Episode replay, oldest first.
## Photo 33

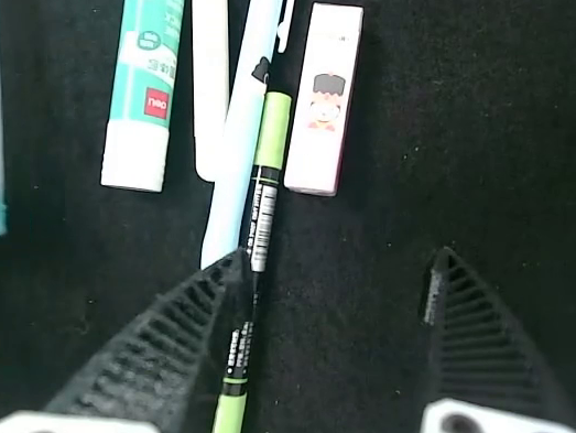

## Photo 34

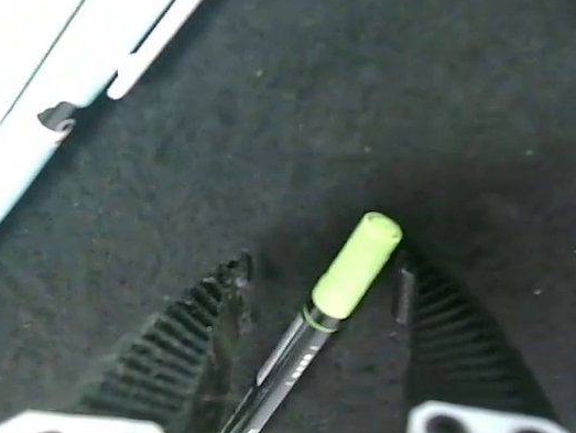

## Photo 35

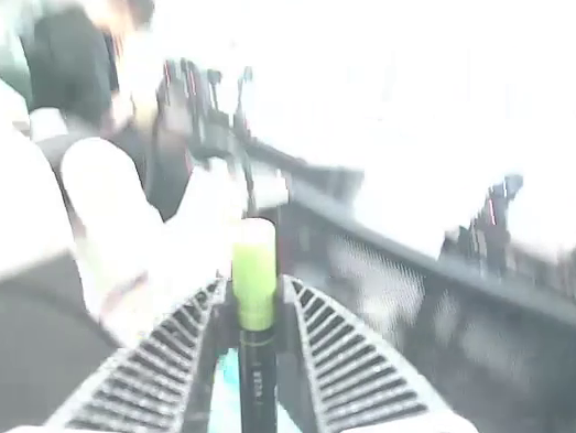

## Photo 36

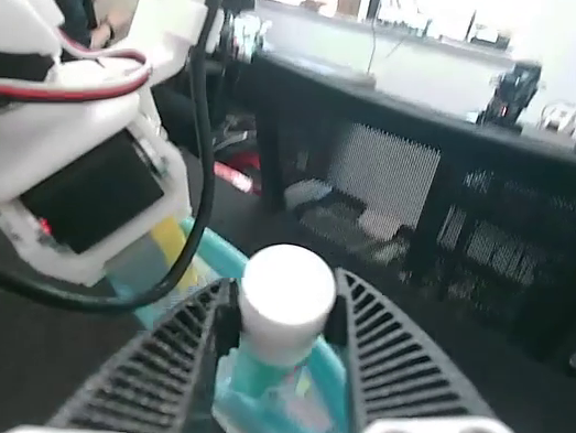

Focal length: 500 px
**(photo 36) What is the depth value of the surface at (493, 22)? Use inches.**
83.6 inches.

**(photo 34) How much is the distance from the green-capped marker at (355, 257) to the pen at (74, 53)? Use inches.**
2.9 inches.

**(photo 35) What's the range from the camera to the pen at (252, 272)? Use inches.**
4.8 inches.

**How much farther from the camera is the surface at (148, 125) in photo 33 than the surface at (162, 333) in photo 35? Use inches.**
2.5 inches.

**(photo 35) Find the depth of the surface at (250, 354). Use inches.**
5.1 inches.

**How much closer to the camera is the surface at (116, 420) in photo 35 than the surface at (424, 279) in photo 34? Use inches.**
1.2 inches.

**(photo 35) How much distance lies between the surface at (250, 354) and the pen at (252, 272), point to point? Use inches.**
0.9 inches.

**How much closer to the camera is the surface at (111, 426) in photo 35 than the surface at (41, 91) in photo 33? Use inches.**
4.3 inches.

